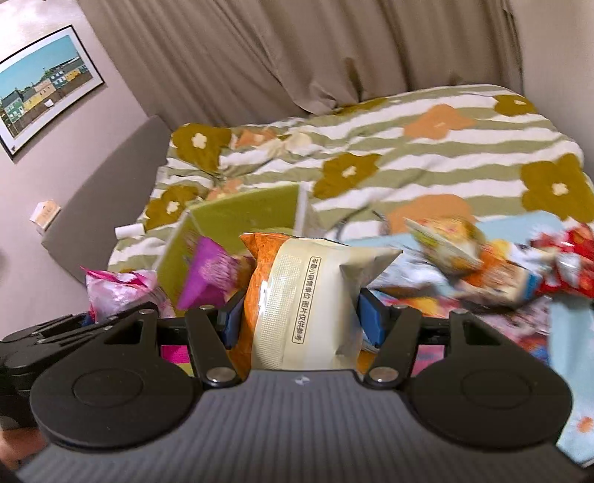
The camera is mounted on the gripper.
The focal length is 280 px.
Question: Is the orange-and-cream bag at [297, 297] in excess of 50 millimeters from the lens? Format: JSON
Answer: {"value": true}

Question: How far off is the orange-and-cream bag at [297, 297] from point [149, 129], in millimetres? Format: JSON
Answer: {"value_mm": 1821}

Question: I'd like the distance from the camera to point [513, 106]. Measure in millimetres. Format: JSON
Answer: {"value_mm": 773}

